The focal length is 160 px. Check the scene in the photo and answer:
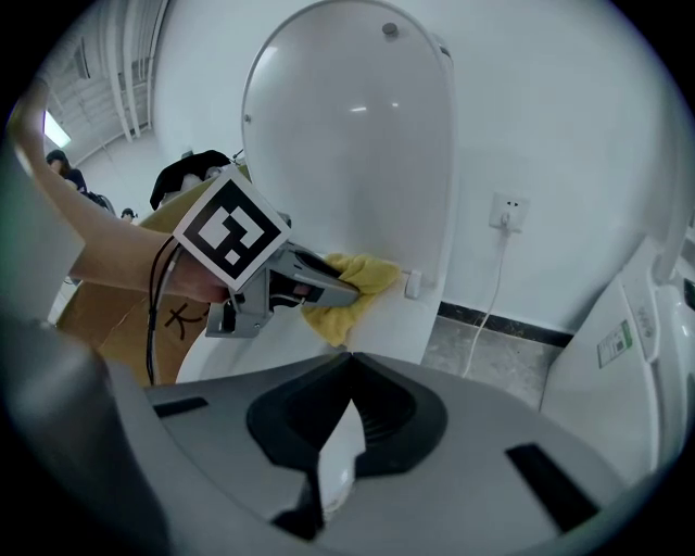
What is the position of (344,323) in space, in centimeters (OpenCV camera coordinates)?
(-0.8, 6.5, 21.2)

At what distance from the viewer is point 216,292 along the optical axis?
132 millimetres

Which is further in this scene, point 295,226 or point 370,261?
point 295,226

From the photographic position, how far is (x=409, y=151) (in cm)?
13.3

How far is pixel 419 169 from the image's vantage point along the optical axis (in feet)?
0.455

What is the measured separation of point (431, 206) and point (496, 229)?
322 mm

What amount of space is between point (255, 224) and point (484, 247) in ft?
1.624

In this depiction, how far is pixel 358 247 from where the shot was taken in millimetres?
251

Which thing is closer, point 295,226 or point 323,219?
point 323,219

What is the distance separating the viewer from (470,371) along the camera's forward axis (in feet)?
1.415

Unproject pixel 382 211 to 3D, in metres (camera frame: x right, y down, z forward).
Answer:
(0.039, -0.077, 0.191)

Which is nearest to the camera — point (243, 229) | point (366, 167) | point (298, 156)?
point (243, 229)

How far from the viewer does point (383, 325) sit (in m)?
0.200

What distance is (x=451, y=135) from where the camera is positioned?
0.339 feet

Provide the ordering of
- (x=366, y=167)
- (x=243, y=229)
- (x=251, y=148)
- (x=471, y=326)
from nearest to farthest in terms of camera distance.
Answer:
(x=243, y=229) < (x=366, y=167) < (x=251, y=148) < (x=471, y=326)

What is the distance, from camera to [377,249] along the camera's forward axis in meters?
0.234

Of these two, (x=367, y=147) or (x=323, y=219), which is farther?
(x=323, y=219)

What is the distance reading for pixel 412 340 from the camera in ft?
0.578

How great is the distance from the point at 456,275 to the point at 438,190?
413 mm

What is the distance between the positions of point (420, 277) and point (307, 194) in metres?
0.212

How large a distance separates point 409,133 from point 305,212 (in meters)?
0.201

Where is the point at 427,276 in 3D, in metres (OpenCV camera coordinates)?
(0.105, 0.003, 0.212)

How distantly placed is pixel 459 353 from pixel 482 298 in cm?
21.2
